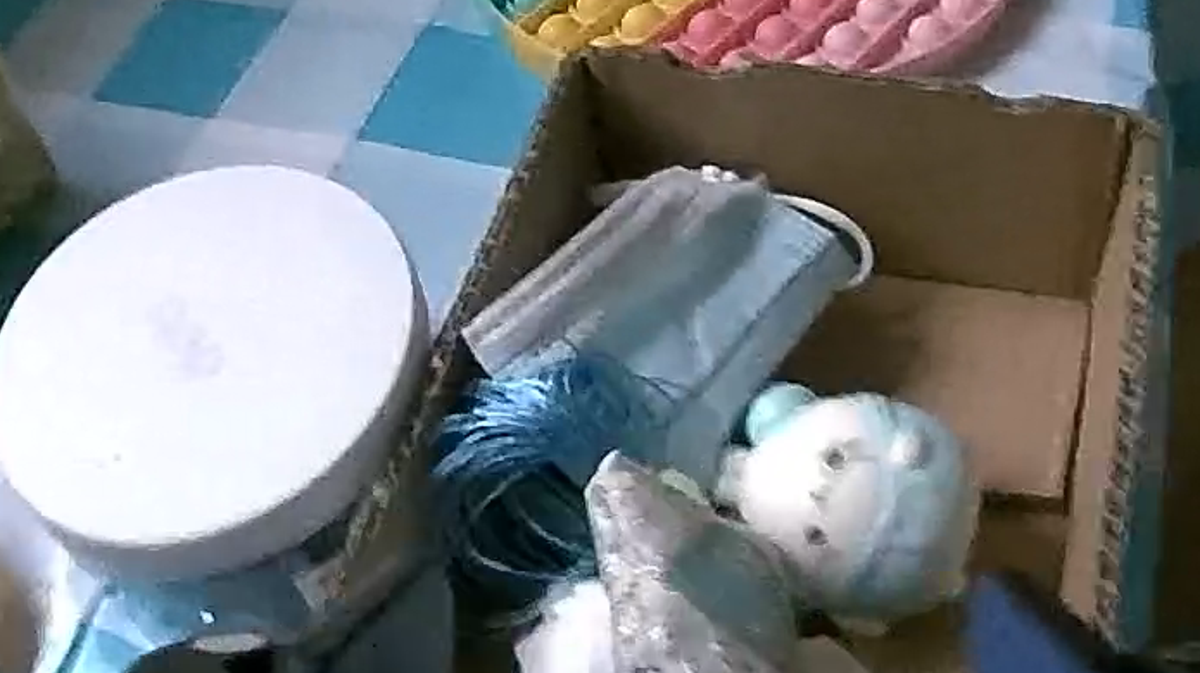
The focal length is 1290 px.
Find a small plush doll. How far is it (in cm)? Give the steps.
Pixel: (862, 499)
Edges: (715, 482), (976, 531)
Size in pixels = sqrt((976 - 715)^2 + (531 - 482)^2) = 266 px
Real size: about 5.3 cm
Depth = focal length * real size / size in pixels = 1290 * 5.3 / 266 = 25.7 cm
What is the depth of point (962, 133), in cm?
28.4
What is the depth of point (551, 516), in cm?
24.9
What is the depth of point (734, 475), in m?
0.257
